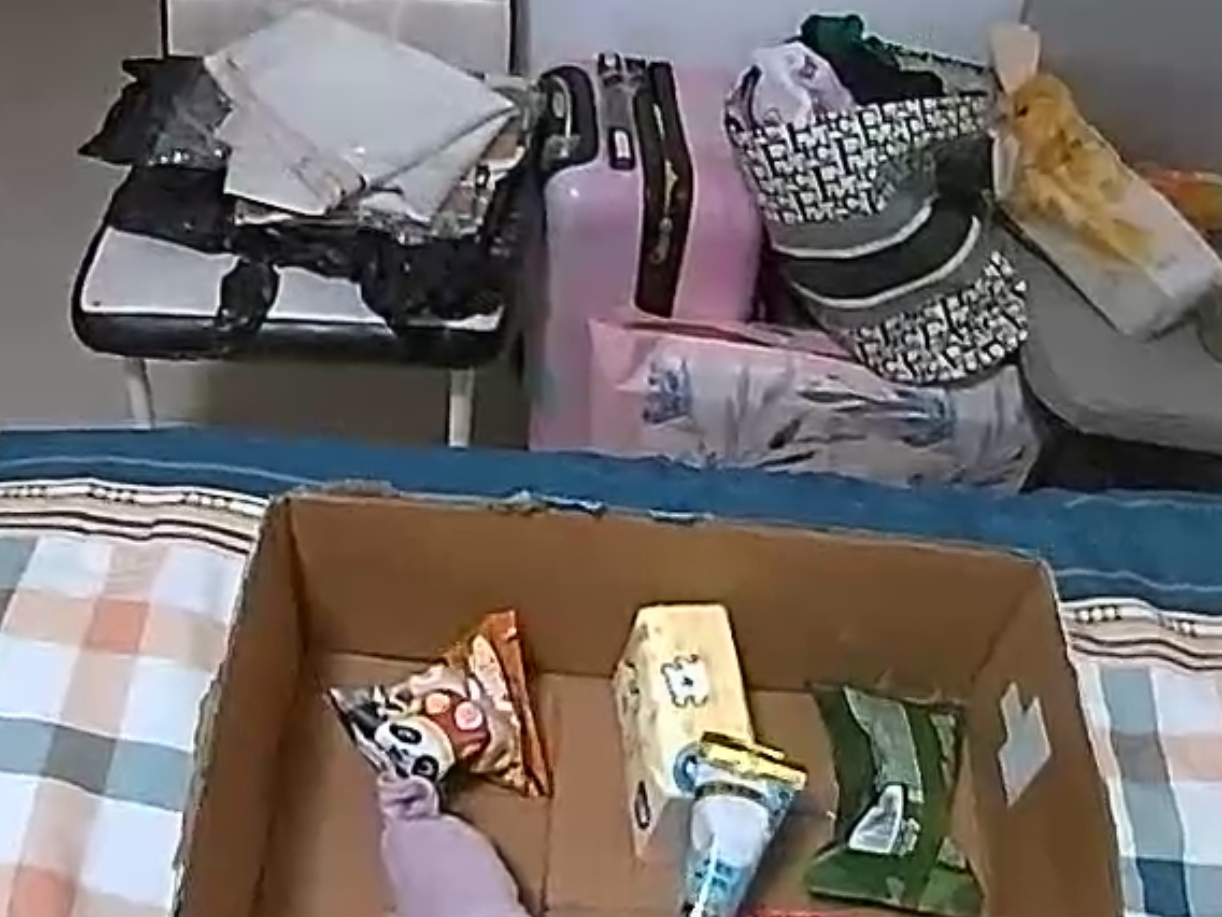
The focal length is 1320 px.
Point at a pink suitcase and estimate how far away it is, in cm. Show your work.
Location: (644, 205)
Edges: (542, 250), (761, 262)
Size in pixels = √((761 − 542)² + (262 − 250)²) = 219 px
Real size ≈ 22.2 cm
Distance = focal length × real size / size in pixels = 1320 × 22.2 / 219 = 133.8 cm
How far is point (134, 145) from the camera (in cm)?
127.5
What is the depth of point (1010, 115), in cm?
124.1
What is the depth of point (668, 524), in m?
0.530
